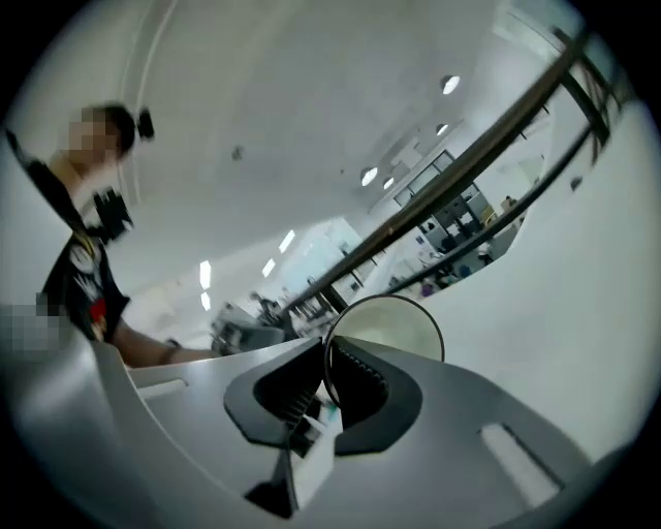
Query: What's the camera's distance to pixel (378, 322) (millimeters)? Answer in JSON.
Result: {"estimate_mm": 122}
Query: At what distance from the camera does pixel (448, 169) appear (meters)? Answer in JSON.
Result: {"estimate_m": 0.351}
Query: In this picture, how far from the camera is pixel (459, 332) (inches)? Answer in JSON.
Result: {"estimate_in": 9.2}
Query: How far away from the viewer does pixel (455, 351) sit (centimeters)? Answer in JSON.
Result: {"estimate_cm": 20.4}
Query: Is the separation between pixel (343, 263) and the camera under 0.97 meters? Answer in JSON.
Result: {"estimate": true}
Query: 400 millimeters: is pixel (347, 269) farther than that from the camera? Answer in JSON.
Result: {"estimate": true}
